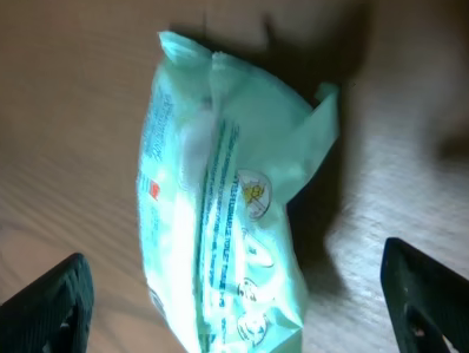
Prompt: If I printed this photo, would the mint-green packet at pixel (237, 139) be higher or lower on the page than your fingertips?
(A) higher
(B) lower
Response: A

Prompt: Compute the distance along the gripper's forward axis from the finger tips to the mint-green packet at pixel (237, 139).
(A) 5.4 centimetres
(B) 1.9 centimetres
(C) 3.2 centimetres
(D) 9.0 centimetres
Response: B

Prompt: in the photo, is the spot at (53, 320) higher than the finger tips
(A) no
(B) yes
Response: A

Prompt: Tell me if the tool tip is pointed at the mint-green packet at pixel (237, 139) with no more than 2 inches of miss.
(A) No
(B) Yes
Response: B

